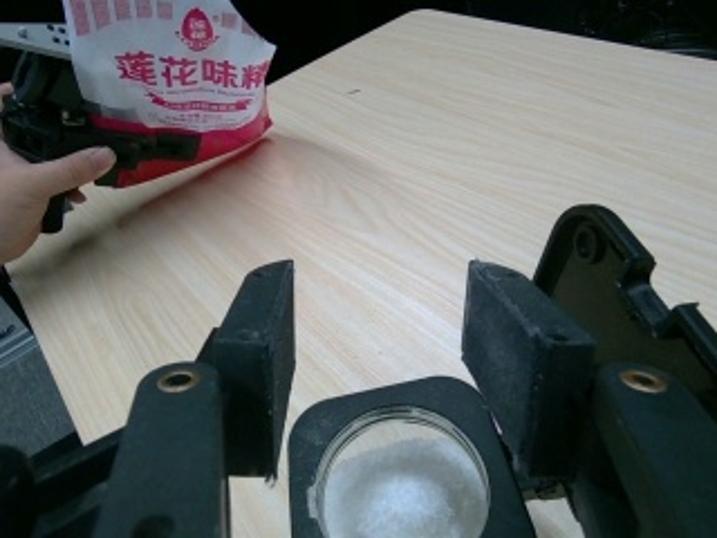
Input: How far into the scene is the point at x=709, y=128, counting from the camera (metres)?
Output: It's 0.392 metres away.
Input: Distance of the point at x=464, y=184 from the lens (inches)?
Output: Approximately 15.5 inches.
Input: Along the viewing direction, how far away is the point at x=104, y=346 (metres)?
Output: It's roughly 0.335 metres from the lens.
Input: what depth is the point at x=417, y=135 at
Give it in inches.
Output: Roughly 17.8 inches.
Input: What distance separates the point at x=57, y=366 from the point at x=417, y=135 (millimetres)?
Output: They're about 348 millimetres apart.
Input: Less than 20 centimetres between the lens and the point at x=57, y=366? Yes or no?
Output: No
